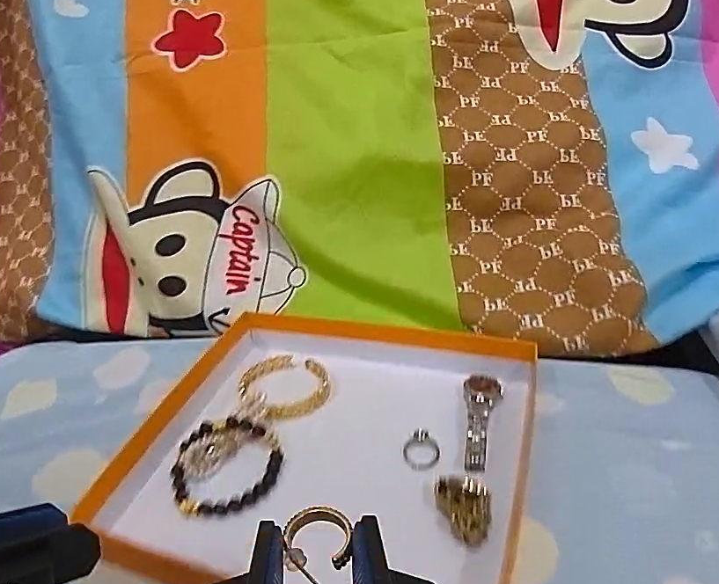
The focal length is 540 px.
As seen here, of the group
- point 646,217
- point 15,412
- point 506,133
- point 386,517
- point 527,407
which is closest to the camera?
point 386,517

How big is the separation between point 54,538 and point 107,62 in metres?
0.462

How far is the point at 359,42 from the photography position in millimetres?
460

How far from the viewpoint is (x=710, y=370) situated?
0.358m

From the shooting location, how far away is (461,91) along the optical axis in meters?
0.452

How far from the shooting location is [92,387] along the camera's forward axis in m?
0.370

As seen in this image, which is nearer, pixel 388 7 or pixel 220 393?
pixel 220 393

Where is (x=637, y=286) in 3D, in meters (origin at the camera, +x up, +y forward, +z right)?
(0.012, 0.359, 0.200)

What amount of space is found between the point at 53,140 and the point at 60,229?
0.099 meters

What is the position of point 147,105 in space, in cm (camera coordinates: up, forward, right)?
(18.1, 45.9, -18.9)

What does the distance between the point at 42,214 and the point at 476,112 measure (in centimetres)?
44.8

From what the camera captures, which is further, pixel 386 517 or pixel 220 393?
pixel 220 393

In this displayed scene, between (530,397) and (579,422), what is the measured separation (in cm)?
3.5

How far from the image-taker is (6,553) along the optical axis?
0.388ft

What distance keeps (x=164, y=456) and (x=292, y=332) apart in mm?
131

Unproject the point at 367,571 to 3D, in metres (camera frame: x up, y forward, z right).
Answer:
(-0.052, 0.093, 0.002)

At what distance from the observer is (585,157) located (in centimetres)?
42.7

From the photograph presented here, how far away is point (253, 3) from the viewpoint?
0.468m

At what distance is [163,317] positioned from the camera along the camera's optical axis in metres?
0.459

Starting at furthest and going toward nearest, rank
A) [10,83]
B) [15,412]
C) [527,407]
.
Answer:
1. [10,83]
2. [15,412]
3. [527,407]

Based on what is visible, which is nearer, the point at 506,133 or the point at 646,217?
the point at 646,217

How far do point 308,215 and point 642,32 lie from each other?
372 millimetres

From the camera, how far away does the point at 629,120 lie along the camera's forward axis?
435mm
